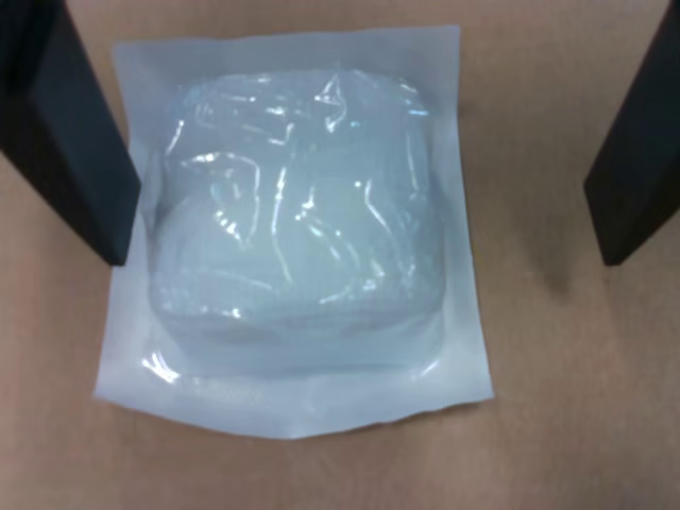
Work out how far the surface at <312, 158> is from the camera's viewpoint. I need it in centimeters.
11.2 centimeters

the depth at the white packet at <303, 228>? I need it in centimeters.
10.8 centimeters

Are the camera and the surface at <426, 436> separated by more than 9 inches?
no

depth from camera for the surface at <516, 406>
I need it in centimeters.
12.3 centimeters

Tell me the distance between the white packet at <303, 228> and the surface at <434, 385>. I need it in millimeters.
39 millimeters

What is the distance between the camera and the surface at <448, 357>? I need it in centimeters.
12.4 centimeters

